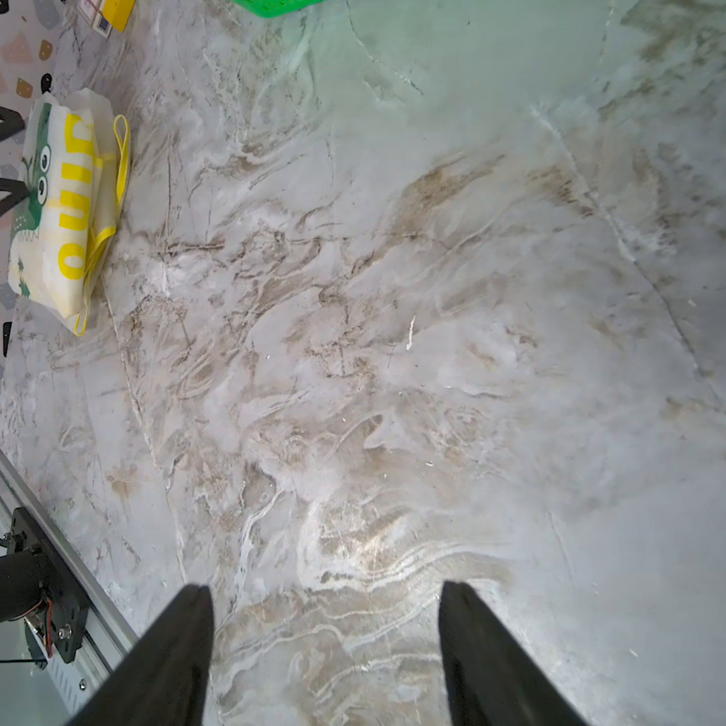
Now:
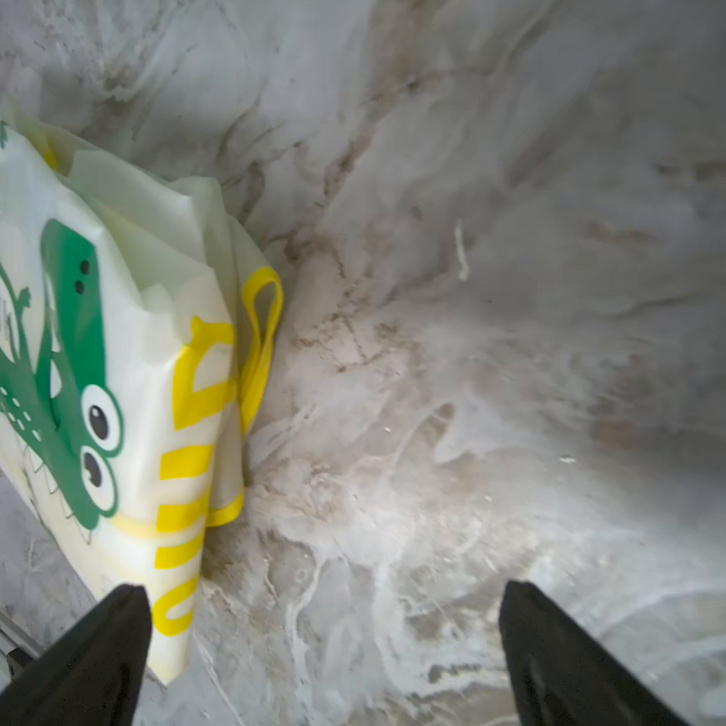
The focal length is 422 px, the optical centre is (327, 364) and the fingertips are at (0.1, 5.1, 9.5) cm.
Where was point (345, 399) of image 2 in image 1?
[326, 394]
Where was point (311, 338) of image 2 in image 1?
[317, 352]
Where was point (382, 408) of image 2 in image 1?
[344, 406]
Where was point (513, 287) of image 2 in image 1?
[429, 362]
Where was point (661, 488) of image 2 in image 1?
[467, 492]
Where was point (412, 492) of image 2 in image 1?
[346, 461]
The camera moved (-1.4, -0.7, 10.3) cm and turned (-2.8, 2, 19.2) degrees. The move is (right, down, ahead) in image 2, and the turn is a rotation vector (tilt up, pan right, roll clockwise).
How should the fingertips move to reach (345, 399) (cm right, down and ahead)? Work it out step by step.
Match in image 1: (326, 394)
Lens distortion: small, but non-square pixels can throw off triangulation
Estimated depth ≈ 16.7 cm
Right of the camera = (x - centre x) * depth / focal length = (345 - 327) * 16.7 / 422 = 0.7 cm
Down from the camera = (y - centre y) * depth / focal length = (399 - 364) * 16.7 / 422 = 1.4 cm
From the fingertips = (right, down, depth) - fingertips = (0.7, 1.4, 16.7) - (0.1, 5.1, 9.5) = (0.6, -3.7, 7.2) cm
Would closing now pinch that exact spot? no
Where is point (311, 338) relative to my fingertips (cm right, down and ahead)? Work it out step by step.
Match in image 1: (317, 352)
Lens distortion: small
Without the rotation = (317, 352) rotated by (2.8, -2, -19.2) degrees = (296, 338)
Shift in x = 296 - 311 = -15 px
Pixels from centre = 296 - 327 = -31 px
Depth = (focal length * move right - pixels from centre * move ahead) / shift = (422 * (-1.4) - (-31) * 10.3) / (-15) = (-590.8 - (-319.3)) / (-15) = -271.5 / (-15) = 18.1 cm
Right of the camera = (x - centre x) * depth / focal length = (311 - 327) * 18.1 / 422 = -0.7 cm
Down from the camera = (y - centre y) * depth / focal length = (338 - 364) * 18.1 / 422 = -1.1 cm
From the fingertips = (right, down, depth) - fingertips = (-0.7, -1.1, 18.1) - (0.1, 5.1, 9.5) = (-0.8, -6.2, 8.6) cm
Would closing now pinch that exact spot? no
